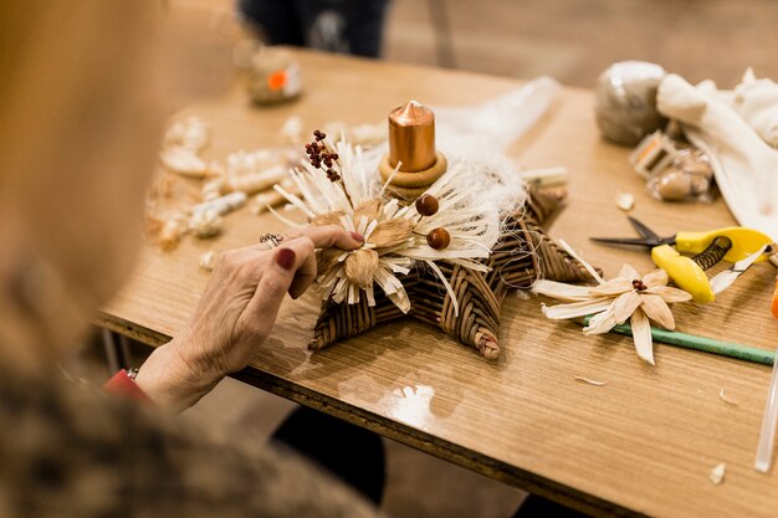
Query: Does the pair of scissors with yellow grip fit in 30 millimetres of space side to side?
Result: no
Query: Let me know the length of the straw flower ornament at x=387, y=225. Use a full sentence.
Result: In the real world, the longest dimension of the straw flower ornament at x=387, y=225 is about 170 millimetres.
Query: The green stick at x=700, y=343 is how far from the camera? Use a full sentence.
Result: Seen from the camera, the green stick at x=700, y=343 lies at a depth of 789 millimetres.
